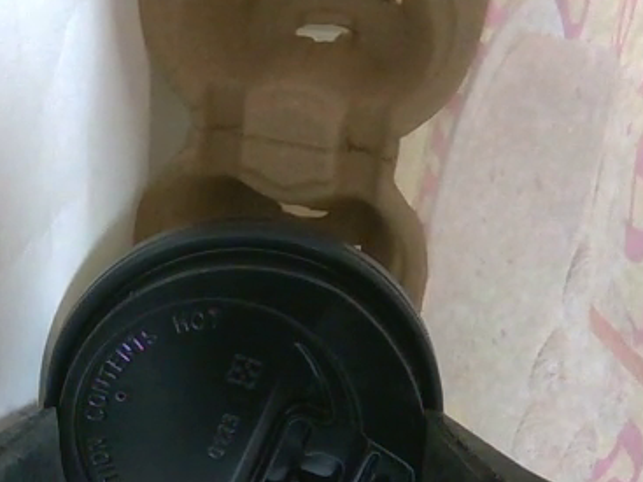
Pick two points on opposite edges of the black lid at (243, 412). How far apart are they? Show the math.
True size ≈ 7.9 cm
Opposite edges: (50, 362), (421, 458)
Apparent size = sqrt((421 - 50)^2 + (458 - 362)^2) = 383 px
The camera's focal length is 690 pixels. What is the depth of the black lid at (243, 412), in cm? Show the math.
Depth = focal length * true size / apparent size = 690 * 7.9 / 383 = 14.2 cm
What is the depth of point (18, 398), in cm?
16.5
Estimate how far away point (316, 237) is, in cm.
13.6
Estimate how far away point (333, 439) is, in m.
0.141
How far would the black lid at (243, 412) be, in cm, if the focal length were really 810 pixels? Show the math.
Depth = focal length * true size / apparent size = 810 * 7.9 / 383 = 16.7 cm
